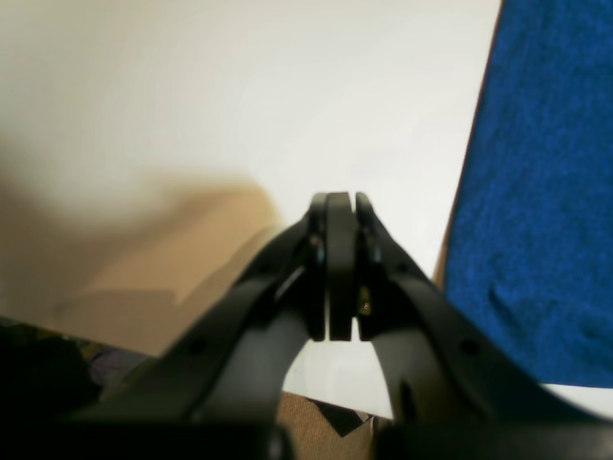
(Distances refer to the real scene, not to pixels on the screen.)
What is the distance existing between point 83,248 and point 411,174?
0.147 meters

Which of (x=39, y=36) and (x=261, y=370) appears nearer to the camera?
(x=261, y=370)

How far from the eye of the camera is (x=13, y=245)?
161 millimetres

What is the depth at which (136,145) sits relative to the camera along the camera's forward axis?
16.0 cm

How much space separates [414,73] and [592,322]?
0.138 meters

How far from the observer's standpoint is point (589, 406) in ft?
0.472

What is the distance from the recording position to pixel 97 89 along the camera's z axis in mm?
163

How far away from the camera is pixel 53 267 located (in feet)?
0.525

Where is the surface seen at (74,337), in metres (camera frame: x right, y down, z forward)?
(-0.099, 0.046, 0.156)

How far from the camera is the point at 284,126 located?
0.156 meters

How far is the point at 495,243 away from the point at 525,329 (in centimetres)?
4.1

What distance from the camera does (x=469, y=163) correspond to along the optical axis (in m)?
0.150

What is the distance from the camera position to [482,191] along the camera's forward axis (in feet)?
0.490

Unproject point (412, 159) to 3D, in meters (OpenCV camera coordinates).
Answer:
(0.047, -0.031, 0.151)

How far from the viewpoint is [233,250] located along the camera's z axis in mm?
155

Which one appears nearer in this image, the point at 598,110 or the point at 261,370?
the point at 261,370

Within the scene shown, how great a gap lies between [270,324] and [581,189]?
0.157 m

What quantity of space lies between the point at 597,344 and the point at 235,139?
0.613 ft

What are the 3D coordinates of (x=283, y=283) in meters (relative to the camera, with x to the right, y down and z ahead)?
(-0.005, 0.013, 0.083)
